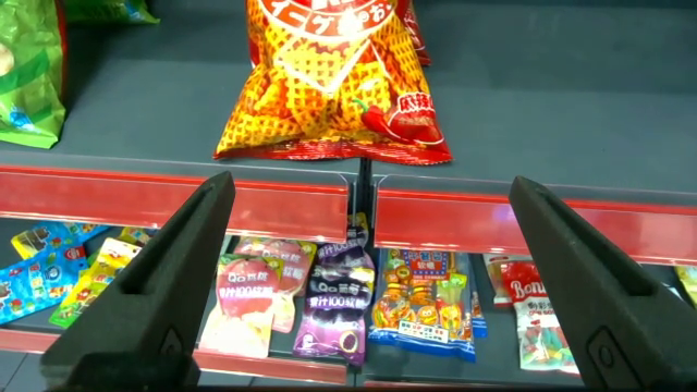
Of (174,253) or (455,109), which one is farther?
(455,109)

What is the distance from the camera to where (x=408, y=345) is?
53.7cm

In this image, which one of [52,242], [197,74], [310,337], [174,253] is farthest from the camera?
[52,242]

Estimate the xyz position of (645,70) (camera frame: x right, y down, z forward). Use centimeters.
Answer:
(26.5, -11.9, 31.6)

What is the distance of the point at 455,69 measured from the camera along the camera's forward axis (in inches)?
12.51

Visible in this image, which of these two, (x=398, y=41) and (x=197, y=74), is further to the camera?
(x=197, y=74)

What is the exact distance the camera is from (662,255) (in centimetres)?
22.8

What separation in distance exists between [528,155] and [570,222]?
0.525ft

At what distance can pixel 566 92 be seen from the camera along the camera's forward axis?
0.30 meters

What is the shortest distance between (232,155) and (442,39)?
24.3cm

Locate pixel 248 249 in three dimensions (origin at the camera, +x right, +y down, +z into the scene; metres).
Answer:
(-0.173, 0.081, 0.630)

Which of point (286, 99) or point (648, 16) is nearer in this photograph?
point (286, 99)

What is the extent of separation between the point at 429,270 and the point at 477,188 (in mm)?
389

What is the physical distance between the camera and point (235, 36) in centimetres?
35.5

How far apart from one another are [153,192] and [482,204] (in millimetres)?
217

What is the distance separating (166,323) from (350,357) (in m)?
0.50

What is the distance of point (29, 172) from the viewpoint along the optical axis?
241mm

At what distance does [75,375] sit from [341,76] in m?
0.18

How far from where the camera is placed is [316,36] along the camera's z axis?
0.653ft

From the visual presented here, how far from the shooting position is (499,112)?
0.28 meters

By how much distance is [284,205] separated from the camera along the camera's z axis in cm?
23.5

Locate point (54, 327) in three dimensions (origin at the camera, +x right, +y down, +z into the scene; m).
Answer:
(-0.474, 0.199, 0.579)

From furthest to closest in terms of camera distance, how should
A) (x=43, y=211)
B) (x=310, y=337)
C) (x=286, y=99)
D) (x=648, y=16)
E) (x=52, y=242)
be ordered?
(x=52, y=242)
(x=310, y=337)
(x=648, y=16)
(x=43, y=211)
(x=286, y=99)
